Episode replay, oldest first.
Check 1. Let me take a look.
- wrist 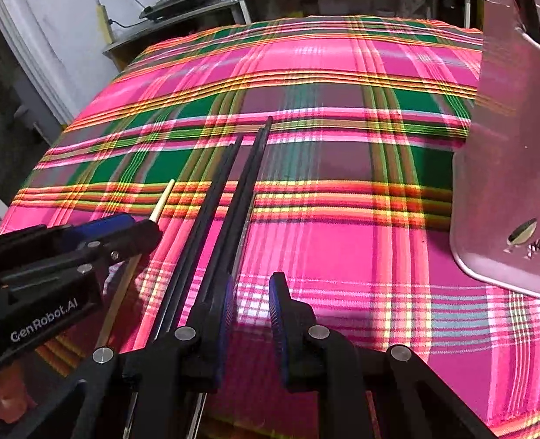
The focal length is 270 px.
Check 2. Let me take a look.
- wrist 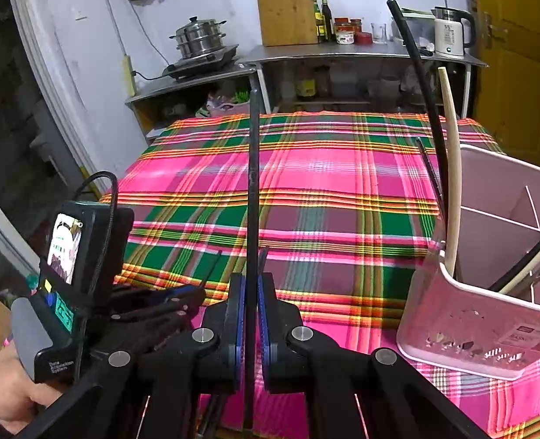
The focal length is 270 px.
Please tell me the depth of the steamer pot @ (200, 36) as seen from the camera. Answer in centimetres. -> 108.0
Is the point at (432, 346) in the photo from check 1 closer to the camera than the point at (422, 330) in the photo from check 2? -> Yes
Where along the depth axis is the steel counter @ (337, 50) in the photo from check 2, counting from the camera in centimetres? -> 100.7
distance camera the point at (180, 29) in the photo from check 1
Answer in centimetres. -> 101.3
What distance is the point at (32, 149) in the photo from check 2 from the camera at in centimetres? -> 177.6
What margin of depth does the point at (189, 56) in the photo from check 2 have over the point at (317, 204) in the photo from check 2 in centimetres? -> 83.3
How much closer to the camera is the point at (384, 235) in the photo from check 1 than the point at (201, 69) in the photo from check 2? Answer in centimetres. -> 97.2
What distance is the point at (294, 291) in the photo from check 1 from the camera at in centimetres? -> 12.4
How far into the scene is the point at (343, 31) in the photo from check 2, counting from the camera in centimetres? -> 113.3
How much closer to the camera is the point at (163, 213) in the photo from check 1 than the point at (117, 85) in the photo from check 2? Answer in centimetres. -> 93.3
